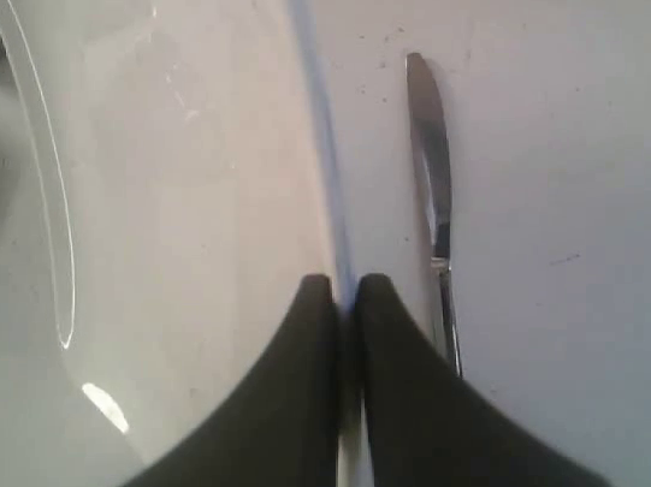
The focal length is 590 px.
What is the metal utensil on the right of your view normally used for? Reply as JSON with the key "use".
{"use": "cutting or spreading food"}

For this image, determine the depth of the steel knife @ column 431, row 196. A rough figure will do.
30 centimetres

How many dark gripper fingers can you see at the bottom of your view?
Two fingers

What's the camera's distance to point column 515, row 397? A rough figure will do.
28 centimetres

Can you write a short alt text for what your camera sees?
A robot gripper's dark fingers at the rim of a large glossy white dish, with a metal table knife lying on a pale surface beside it.

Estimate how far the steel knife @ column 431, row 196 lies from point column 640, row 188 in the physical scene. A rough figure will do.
10 centimetres

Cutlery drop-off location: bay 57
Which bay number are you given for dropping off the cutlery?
The cutlery should go to bay 57.

